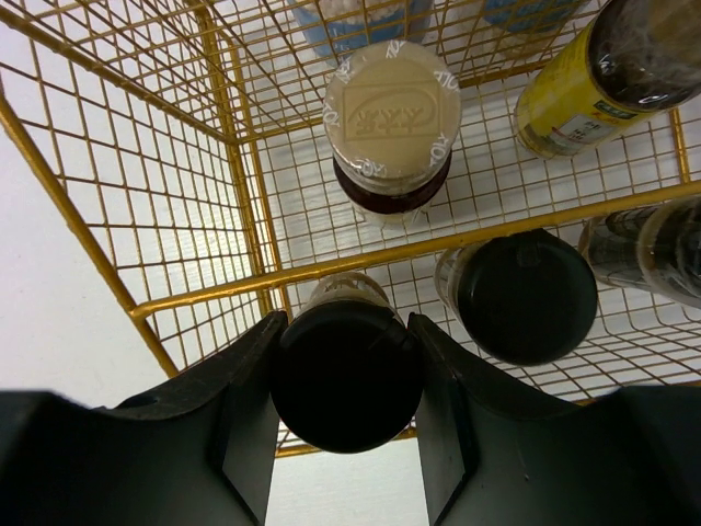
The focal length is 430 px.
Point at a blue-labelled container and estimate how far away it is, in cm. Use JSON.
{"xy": [360, 16], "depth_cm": 14.6}
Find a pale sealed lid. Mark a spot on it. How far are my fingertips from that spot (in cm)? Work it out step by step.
Where the fingertips would meet: at (346, 321), depth ≈ 14.9 cm
Pale sealed lid: at (392, 109), depth ≈ 8.5 cm
Ahead = object depth − fingertip depth = 8.5 − 14.9 = -6.4 cm
Right of the fingertips ≈ 0.9 cm
Down from the fingertips ≈ -5.1 cm
Total distance = √(ahead² + right² + down²) = √((-6.4)² + 0.9² + (-5.1)²) = 8.2 cm
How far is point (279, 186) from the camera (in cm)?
27.6
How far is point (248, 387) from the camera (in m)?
0.093
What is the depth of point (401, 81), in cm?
8.5
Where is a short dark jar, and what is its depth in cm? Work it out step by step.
Location: (346, 372)
Edges: (303, 439), (394, 310)
Apparent size = √((394 − 303)² + (439 − 310)²) = 158 px
Real size ≈ 4.1 cm
Distance from the camera = focal length × real size ÷ apparent size = 430 × 4.1 ÷ 158 = 11.2 cm
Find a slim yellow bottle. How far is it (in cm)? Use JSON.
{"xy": [581, 99], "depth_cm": 14.1}
